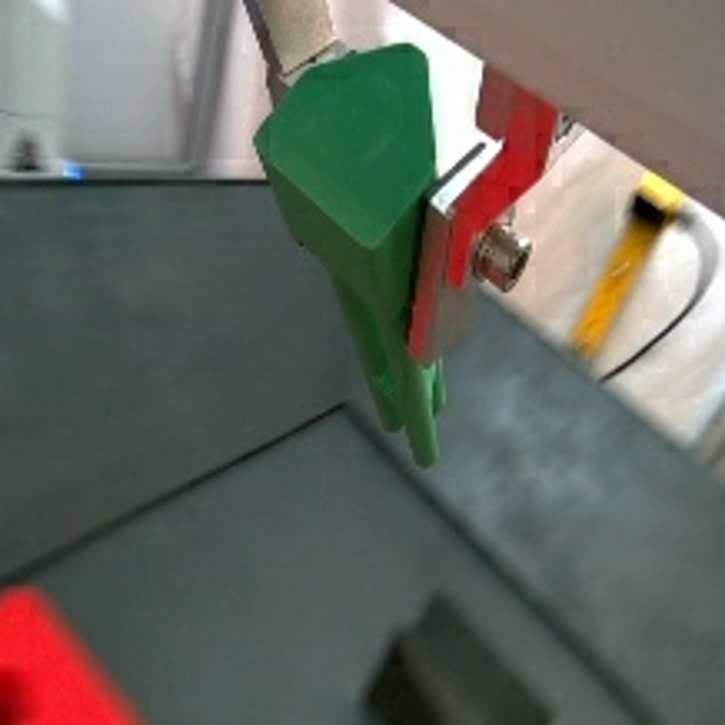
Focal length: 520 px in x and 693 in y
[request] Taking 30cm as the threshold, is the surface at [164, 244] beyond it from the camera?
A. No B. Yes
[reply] B
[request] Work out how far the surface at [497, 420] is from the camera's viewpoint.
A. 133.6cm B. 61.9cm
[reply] B
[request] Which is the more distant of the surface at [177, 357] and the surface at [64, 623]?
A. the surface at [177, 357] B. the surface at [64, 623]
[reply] A
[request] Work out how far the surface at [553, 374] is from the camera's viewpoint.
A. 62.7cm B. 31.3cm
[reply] A
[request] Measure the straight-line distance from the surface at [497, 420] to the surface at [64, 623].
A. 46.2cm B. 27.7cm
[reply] A
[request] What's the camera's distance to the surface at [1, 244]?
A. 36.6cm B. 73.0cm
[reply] A
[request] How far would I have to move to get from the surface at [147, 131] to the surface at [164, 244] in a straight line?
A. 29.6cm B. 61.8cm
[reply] B
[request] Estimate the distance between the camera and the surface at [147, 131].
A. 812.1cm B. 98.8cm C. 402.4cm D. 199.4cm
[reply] B
